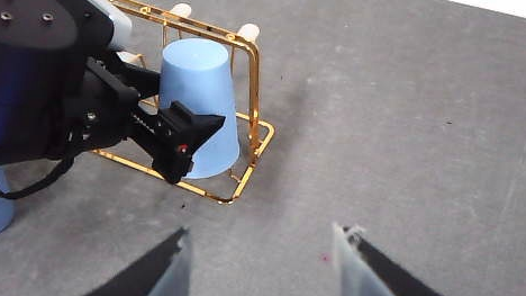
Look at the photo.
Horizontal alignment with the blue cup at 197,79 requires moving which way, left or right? The blue cup at 197,79? left.
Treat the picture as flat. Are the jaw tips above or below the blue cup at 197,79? In the picture, the jaw tips are below the blue cup at 197,79.
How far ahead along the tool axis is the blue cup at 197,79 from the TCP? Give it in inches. About 10.2 in along the axis.
